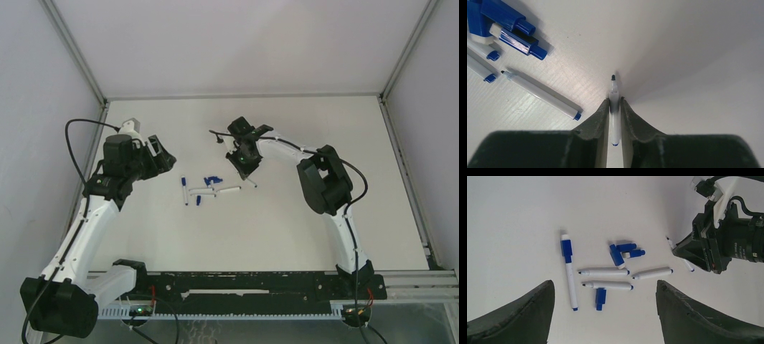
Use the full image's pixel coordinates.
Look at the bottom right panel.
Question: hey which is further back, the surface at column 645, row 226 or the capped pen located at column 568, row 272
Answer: The surface at column 645, row 226

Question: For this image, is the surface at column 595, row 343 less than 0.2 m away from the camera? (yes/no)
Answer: No

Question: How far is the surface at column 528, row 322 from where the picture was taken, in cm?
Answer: 9.7 cm

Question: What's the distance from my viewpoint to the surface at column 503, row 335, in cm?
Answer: 7.4 cm

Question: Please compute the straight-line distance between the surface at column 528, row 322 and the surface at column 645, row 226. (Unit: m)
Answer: 0.323 m

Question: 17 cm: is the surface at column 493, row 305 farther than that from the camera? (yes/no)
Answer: Yes

